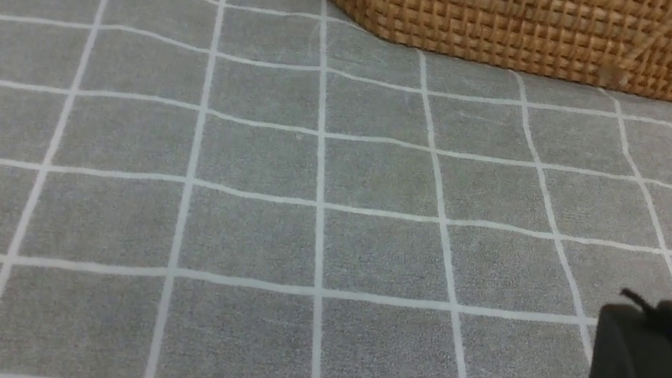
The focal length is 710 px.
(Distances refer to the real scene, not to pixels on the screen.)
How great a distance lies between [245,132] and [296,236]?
0.05 m

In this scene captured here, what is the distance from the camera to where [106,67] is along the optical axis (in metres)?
0.29

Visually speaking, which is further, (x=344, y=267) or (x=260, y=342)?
(x=344, y=267)

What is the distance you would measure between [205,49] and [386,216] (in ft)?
0.36

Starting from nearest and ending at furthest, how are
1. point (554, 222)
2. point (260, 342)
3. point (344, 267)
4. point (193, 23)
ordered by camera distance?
point (260, 342), point (344, 267), point (554, 222), point (193, 23)

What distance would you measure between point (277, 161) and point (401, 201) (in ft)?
0.16

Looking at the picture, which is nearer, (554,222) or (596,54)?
(554,222)

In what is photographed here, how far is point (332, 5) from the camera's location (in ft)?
1.15

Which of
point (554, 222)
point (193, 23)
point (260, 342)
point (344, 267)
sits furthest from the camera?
point (193, 23)

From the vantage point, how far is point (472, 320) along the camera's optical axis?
24.2cm

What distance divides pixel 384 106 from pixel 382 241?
0.249 feet

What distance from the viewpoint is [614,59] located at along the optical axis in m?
0.34

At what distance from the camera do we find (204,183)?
25.7cm

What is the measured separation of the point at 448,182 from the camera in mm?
285

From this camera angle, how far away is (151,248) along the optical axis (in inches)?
9.23

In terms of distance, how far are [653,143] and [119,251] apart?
0.25 m

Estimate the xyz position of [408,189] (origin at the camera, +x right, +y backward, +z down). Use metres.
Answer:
(0.029, -0.277, 0.000)

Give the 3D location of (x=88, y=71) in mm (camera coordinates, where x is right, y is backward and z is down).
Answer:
(-97, -282, -46)

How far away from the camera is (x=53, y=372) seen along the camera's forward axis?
7.93 inches

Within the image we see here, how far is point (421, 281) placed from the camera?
0.25 metres

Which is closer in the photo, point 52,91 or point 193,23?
point 52,91

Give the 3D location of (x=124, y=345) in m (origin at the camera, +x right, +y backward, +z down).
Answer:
(-0.061, -0.211, 0.046)

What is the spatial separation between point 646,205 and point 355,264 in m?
0.14
